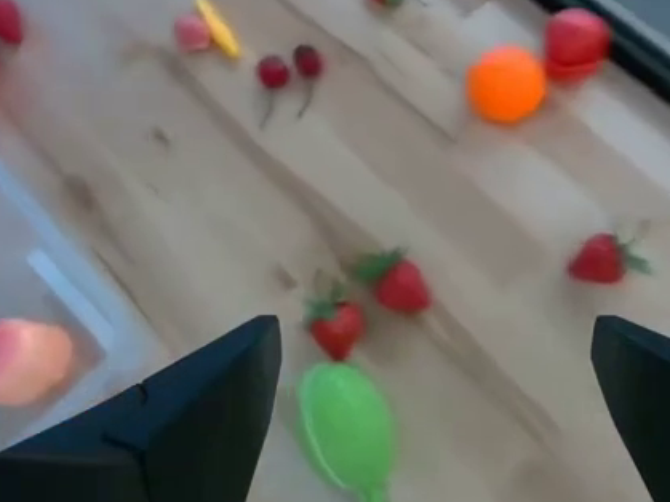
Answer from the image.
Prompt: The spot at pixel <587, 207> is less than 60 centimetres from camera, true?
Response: yes

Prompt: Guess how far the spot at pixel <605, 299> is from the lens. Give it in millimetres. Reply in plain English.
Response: Seen from the camera, the spot at pixel <605, 299> lies at a depth of 306 millimetres.

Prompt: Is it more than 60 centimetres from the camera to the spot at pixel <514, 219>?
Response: no

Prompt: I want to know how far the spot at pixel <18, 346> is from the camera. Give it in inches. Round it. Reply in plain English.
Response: In this image, the depth of the spot at pixel <18, 346> is roughly 12 inches.

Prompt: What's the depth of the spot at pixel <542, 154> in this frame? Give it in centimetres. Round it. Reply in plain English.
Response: In camera coordinates, the spot at pixel <542, 154> has a depth of 34 centimetres.

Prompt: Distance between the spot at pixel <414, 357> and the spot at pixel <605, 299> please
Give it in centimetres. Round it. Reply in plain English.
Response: The 3D distance between the spot at pixel <414, 357> and the spot at pixel <605, 299> comes to 12 centimetres.

